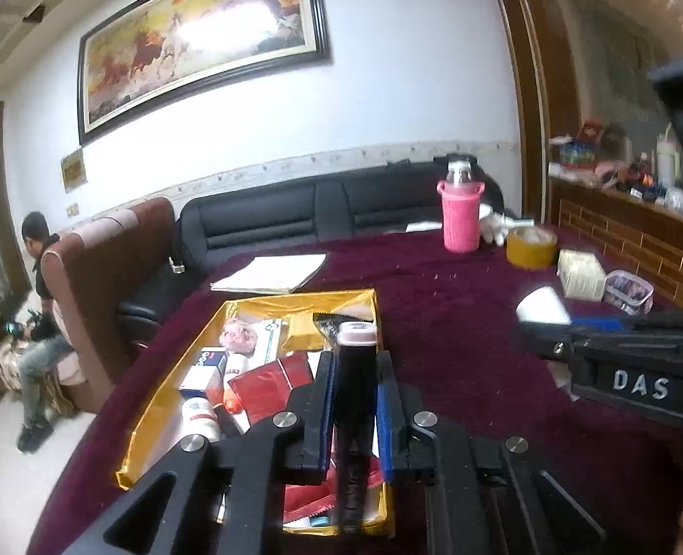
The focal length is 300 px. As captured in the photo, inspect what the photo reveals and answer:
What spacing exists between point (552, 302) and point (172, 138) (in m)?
2.002

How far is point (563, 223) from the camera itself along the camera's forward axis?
3.748ft

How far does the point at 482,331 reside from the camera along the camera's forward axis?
0.346 m

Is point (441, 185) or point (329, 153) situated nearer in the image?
point (441, 185)

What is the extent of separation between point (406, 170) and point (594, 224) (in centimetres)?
98.5

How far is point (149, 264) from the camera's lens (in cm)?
136.9

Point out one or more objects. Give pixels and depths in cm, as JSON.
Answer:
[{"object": "gold tray", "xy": [176, 373], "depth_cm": 28.5}, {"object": "slim dark tube", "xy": [353, 424], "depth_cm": 9.6}]

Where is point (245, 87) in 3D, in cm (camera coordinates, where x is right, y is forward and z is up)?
(-56.1, 143.1, 109.7)

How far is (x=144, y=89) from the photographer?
134.7cm

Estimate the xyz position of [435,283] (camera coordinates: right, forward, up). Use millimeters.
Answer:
(154, 482, -10)

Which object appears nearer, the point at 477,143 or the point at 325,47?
the point at 325,47

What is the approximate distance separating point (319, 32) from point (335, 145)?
2.354 ft

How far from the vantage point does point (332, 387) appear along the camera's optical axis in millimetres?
95

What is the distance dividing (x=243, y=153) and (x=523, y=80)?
167.8 centimetres

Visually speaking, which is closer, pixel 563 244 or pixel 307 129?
pixel 563 244

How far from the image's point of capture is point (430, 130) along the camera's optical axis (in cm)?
156.8

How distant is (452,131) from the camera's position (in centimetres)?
156.8

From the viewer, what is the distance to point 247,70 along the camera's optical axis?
54.23 inches
